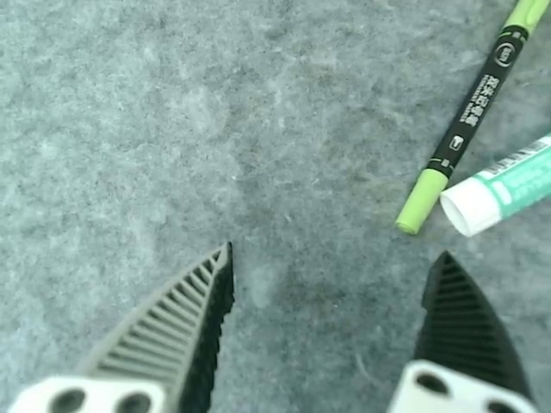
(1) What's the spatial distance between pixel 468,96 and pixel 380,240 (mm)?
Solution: Looks like 63 mm.
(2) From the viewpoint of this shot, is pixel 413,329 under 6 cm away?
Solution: Nope
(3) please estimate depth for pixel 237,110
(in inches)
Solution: Estimated at 6.0 in.
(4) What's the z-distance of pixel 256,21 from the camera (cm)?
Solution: It's about 15.7 cm away.
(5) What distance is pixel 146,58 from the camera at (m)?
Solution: It's about 0.157 m away.
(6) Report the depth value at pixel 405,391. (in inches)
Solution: Close to 2.8 in.
